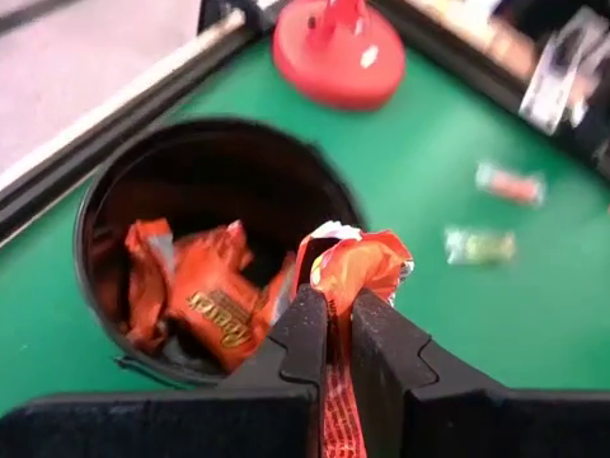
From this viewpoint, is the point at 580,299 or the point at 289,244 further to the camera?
the point at 580,299

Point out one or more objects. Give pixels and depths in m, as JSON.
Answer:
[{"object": "orange-wrapped candy", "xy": [359, 266], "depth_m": 0.106}]

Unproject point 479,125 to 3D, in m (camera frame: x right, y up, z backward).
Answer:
(0.203, 0.121, -0.481)

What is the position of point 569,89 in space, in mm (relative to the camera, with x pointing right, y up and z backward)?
(342, 180, -533)

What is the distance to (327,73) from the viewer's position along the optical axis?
41.3 cm

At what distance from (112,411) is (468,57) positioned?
0.584 meters

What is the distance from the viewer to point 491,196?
43.2cm

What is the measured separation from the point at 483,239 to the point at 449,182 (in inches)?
2.69

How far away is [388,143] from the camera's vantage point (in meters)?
0.424

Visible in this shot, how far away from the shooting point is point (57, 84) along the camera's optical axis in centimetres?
131.1

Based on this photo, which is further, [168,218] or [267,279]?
[267,279]

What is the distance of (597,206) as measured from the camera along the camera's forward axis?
1.562 feet

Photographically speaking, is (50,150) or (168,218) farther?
(50,150)

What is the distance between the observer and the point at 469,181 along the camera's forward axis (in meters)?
0.434

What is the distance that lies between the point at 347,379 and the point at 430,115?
1.394 feet

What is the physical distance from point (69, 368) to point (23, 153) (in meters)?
1.167

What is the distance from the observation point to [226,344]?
0.818ft

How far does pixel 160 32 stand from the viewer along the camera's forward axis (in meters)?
1.545
